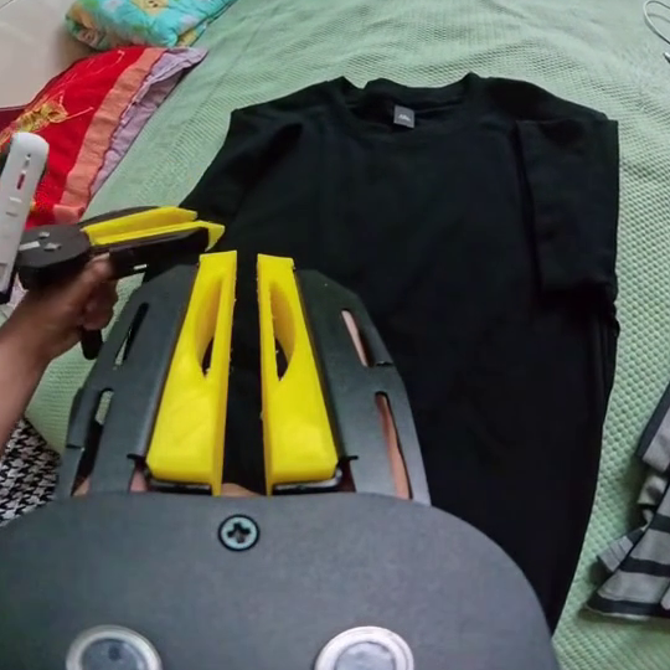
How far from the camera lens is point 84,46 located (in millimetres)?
467

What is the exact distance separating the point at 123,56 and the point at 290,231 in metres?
0.542

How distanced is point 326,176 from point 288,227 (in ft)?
0.211

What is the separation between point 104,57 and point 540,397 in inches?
32.25

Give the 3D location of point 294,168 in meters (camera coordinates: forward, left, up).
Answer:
(0.320, 0.036, 0.167)

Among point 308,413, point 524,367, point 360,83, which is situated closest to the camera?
point 308,413

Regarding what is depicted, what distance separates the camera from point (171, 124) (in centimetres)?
42.4

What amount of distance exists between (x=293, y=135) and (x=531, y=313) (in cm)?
29.0

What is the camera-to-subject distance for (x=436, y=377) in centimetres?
25.5

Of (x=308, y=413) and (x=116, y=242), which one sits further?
(x=116, y=242)

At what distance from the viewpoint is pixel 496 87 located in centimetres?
28.0

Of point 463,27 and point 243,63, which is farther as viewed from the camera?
point 243,63

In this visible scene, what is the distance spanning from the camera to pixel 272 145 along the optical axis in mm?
327

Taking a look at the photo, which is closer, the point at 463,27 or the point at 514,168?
the point at 514,168

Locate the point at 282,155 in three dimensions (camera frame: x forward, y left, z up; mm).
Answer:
(328, 50, 188)

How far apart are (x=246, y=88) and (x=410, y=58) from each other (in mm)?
242

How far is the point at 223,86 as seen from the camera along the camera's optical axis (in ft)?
1.392

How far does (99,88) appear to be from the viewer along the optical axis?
384 millimetres

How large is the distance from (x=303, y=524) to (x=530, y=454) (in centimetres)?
23.3

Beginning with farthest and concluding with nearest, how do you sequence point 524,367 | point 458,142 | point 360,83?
point 360,83
point 458,142
point 524,367

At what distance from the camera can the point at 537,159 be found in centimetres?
26.3

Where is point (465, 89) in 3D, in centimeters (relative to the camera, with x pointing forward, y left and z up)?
(29.4, -15.1, 24.1)

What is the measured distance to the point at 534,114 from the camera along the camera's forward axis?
27.1 cm
